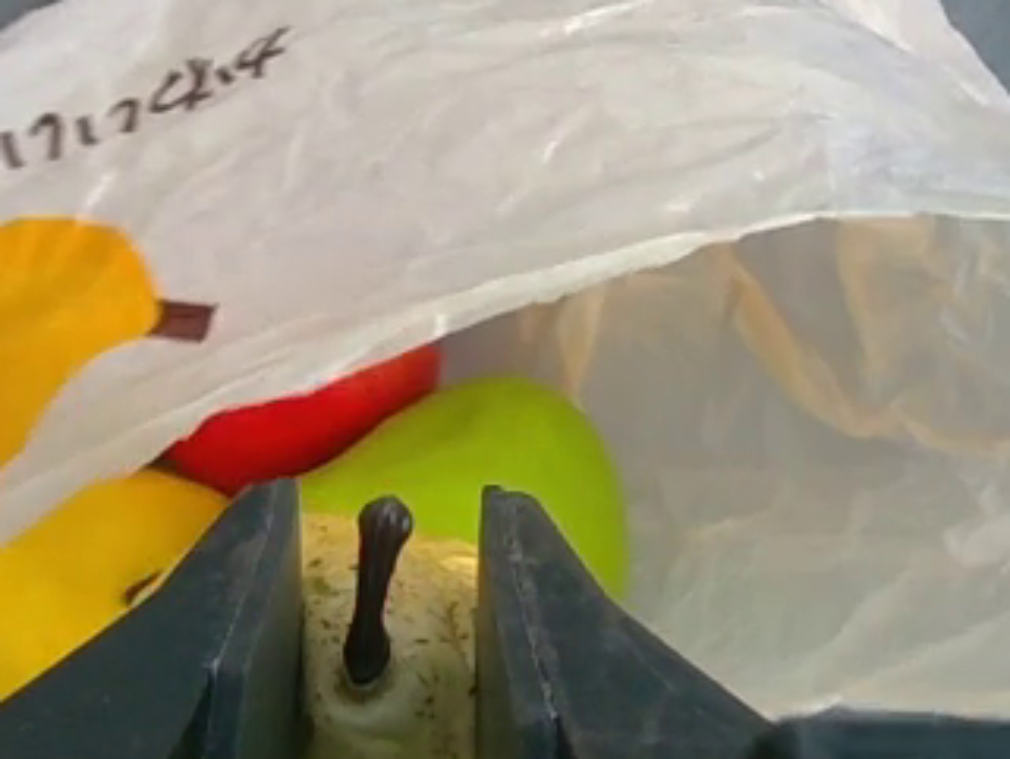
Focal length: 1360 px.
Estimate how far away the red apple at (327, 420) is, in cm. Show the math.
Real size ~ 6.4 cm
Endpoints: (176, 470), (437, 385)
Size in the image = sqrt((437 - 176)**2 + (470 - 385)**2) = 274 px
Depth = focal length * real size / size in the image = 1360 * 6.4 / 274 = 31.8 cm
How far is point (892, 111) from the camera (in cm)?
17.5
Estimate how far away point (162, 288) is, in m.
0.180
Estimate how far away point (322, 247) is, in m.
0.174
